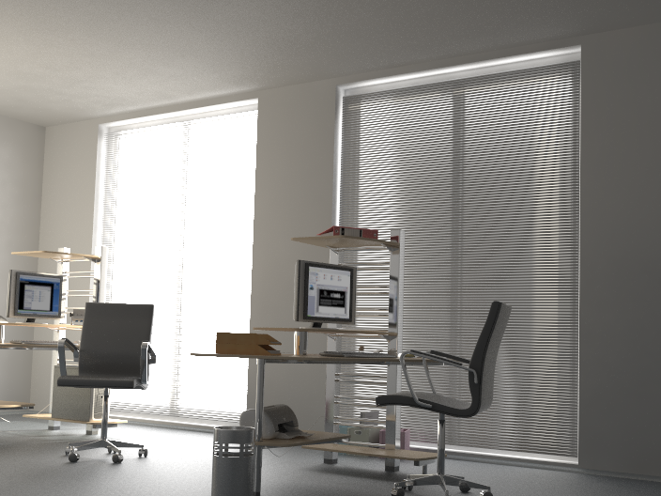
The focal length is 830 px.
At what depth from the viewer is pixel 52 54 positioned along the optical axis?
656cm

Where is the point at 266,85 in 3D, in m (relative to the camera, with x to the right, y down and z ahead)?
(-0.55, -1.39, 7.17)

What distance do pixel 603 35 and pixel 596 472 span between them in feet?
9.70

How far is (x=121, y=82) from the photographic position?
284 inches

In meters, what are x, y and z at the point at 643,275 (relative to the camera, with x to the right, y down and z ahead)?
(2.04, 0.18, 5.45)

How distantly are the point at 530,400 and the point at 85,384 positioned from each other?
3018 millimetres

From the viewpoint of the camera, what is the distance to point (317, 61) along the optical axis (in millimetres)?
6540

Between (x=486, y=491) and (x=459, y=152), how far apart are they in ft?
9.27

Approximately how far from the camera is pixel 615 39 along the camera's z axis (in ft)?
18.8

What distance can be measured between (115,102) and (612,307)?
485cm

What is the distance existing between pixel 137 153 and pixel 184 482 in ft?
14.2

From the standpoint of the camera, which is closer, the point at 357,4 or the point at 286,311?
the point at 357,4

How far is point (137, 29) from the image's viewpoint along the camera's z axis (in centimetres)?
598

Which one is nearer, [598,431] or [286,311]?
[598,431]

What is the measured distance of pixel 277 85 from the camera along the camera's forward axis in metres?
7.18

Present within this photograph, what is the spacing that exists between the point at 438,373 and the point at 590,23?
267 cm

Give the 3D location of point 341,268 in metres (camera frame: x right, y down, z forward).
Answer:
(0.07, 0.13, 5.31)

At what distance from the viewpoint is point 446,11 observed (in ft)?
18.1

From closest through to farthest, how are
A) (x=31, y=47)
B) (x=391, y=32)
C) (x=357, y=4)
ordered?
(x=357, y=4)
(x=391, y=32)
(x=31, y=47)

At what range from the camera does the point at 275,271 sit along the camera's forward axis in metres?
7.02

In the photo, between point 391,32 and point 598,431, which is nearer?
point 598,431

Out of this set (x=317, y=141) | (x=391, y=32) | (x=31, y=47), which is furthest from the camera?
(x=317, y=141)

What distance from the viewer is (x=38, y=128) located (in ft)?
28.7
